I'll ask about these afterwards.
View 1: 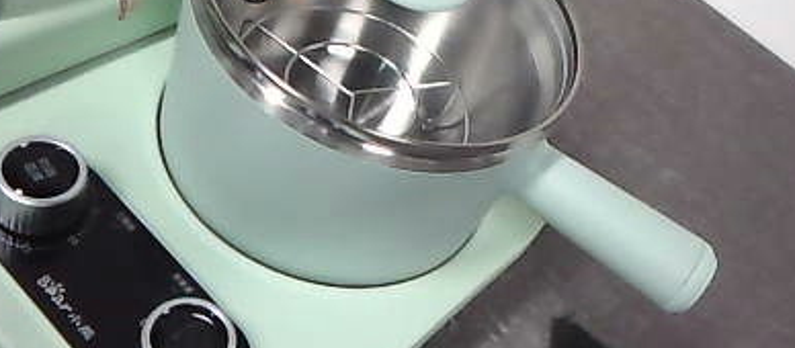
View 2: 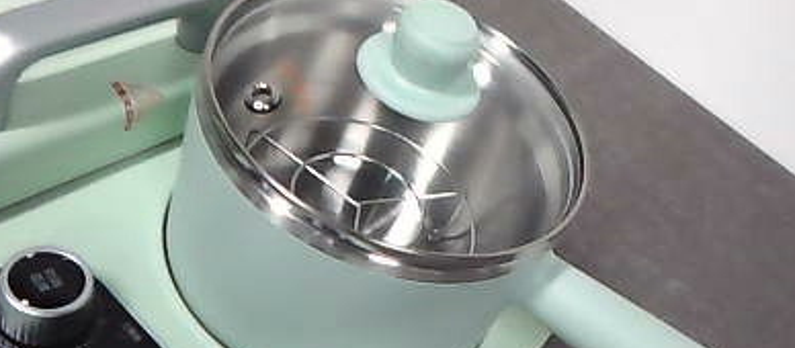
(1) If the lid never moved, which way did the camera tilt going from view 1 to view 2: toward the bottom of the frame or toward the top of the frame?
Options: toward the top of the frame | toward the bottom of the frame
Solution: toward the top of the frame
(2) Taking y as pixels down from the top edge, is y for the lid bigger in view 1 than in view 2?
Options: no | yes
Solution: no
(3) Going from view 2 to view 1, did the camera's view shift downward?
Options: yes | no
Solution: yes
